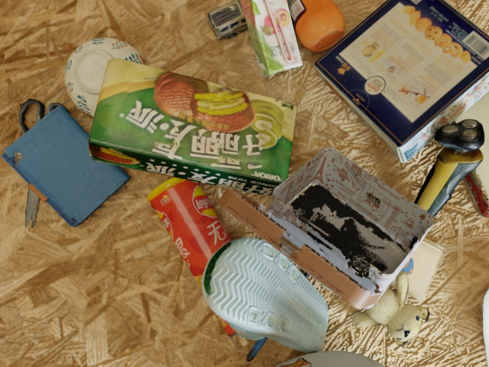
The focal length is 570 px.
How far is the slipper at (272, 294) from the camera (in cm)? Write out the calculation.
Edges: (214, 252), (321, 349)
True size across the view ≈ 17.5 cm
Size in the image = √((321 − 214)² + (349 − 252)²) = 144 px
Depth = focal length × true size / size in the image = 570 × 17.5 / 144 = 69.3 cm
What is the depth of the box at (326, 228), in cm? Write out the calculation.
Edges: (226, 189), (376, 302)
True size across the view ≈ 21.6 cm
Size in the image = √((376 − 226)² + (302 − 189)²) = 188 px
Depth = focal length × true size / size in the image = 570 × 21.6 / 188 = 65.5 cm
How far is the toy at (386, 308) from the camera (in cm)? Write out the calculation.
Edges: (352, 323), (407, 274)
True size across the view ≈ 9.8 cm
Size in the image = √((407 − 352)² + (323 − 274)²) = 74 px
Depth = focal length × true size / size in the image = 570 × 9.8 / 74 = 75.5 cm
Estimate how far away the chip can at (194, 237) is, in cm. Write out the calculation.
Edges: (147, 195), (201, 284)
True size across the view ≈ 13.7 cm
Size in the image = √((201 − 147)² + (284 − 195)²) = 104 px
Depth = focal length × true size / size in the image = 570 × 13.7 / 104 = 75.1 cm
